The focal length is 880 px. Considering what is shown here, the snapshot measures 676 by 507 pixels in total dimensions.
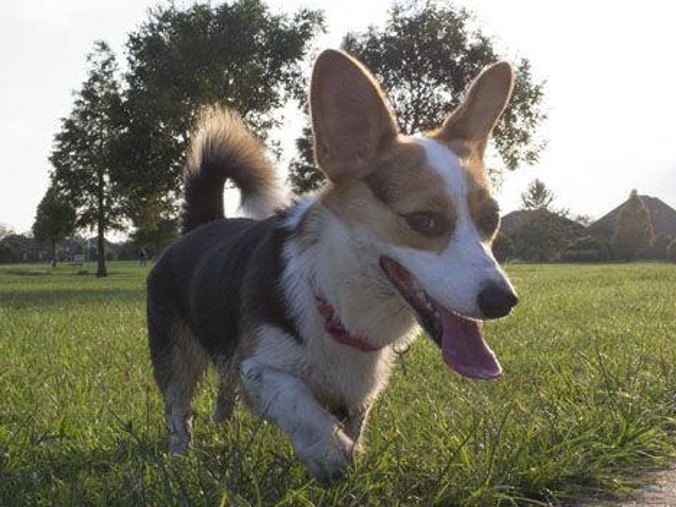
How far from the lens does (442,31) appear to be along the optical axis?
32.7 metres

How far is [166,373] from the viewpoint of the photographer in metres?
4.38

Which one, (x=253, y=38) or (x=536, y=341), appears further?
(x=253, y=38)

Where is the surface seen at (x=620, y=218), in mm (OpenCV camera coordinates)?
(24033, -2952, 74044)

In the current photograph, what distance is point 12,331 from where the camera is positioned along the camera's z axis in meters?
9.47

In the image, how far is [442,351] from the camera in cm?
303

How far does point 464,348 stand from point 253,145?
2482 mm

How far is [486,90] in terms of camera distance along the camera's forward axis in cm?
389

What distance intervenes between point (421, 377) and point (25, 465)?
2.79m

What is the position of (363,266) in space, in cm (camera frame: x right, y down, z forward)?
(9, 5, 322)

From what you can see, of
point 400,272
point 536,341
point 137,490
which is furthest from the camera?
point 536,341

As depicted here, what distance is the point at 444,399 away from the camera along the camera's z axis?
4638mm

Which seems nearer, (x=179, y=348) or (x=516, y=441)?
(x=516, y=441)

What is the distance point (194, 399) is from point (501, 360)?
2540mm

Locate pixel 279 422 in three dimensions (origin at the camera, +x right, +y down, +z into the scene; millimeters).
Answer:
(-199, 576, 3009)

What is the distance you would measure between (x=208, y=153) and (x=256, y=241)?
145 cm

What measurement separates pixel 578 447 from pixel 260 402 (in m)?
1.18

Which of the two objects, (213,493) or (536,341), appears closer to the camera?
(213,493)

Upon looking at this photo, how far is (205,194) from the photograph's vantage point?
207 inches

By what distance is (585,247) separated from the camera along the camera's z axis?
3034 inches

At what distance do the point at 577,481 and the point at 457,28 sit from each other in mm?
31457

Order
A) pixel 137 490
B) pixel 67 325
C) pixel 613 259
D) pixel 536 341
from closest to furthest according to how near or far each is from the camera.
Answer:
pixel 137 490 → pixel 536 341 → pixel 67 325 → pixel 613 259

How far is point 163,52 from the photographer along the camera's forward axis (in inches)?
1135
